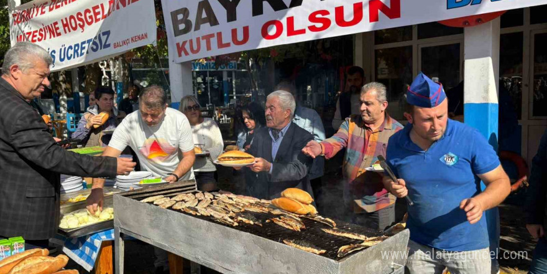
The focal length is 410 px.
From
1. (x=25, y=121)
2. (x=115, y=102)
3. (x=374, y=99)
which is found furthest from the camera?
(x=115, y=102)

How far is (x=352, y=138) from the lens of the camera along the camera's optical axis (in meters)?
3.85

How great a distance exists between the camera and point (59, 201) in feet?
10.6

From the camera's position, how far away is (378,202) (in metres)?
3.74

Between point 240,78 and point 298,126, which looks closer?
point 298,126

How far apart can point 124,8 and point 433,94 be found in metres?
4.53

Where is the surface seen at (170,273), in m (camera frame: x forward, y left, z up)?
(4.21, 1.06, -1.39)

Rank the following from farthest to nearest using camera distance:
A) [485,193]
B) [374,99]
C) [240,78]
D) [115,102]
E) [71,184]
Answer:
[240,78]
[115,102]
[71,184]
[374,99]
[485,193]

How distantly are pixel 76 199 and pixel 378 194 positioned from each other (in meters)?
2.82

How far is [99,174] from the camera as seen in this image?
3.12m

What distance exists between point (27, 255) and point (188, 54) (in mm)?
3433

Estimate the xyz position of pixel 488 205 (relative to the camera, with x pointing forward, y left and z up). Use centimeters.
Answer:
(235, -123, -39)

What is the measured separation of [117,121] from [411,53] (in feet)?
17.3

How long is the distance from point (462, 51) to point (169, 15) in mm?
4789

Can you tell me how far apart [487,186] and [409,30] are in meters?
5.79

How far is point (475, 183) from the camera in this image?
259cm

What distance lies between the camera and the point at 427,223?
2.65 m

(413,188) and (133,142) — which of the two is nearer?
(413,188)

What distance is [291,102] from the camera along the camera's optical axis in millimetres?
4180

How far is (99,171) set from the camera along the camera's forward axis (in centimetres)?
311

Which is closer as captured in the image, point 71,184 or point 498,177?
point 498,177

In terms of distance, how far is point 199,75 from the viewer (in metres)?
27.9

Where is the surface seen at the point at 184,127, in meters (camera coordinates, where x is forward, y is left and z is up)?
(4.25, 0.92, 0.09)
